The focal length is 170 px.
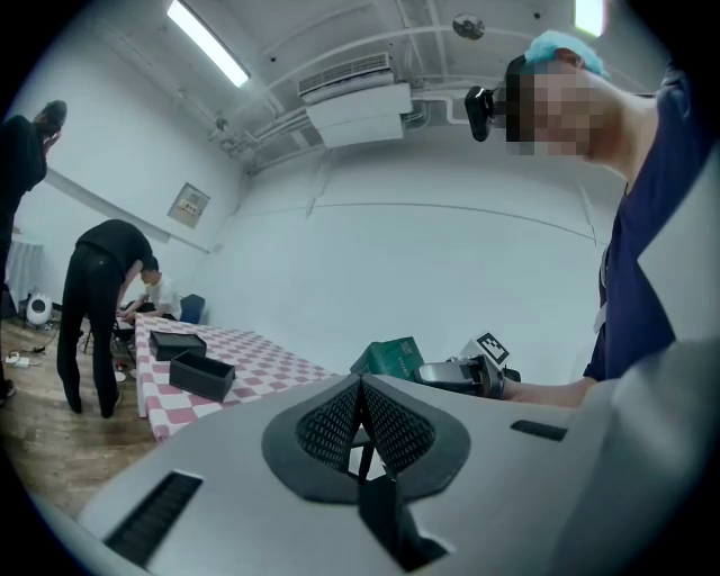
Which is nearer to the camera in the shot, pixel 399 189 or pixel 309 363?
pixel 309 363

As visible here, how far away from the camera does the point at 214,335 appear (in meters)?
0.93

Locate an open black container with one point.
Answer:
(200, 376)

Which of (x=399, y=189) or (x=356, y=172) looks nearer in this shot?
(x=399, y=189)

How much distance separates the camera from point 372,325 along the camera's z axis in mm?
1118

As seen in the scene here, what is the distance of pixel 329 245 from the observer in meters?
1.40

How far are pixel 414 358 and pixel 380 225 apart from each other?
4.082 feet

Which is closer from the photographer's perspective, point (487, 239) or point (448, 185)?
point (487, 239)

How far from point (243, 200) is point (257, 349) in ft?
8.24

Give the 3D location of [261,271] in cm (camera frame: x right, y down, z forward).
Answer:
(-101.3, -17.8, 161.9)

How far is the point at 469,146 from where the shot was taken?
122.6cm

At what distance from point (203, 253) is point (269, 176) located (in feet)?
5.16

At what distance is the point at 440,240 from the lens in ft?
3.65

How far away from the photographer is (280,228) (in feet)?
5.54

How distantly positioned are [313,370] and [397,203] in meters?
1.42

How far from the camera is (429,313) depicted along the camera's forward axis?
3.376 ft

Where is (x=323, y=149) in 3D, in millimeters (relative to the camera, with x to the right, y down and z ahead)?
(-458, -1796, 1793)

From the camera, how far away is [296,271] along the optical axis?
144.9cm
